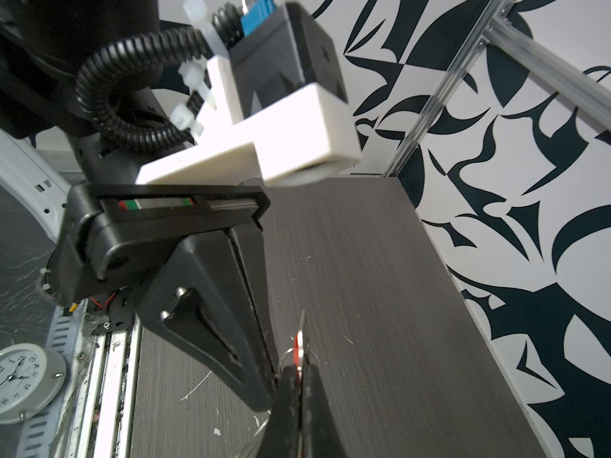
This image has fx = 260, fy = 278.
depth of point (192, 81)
105 mm
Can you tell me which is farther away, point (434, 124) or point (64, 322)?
Point (434, 124)
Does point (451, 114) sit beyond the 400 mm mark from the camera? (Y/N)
Y
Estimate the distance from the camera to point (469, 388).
528 mm
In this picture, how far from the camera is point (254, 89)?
84 mm
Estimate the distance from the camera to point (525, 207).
548 mm
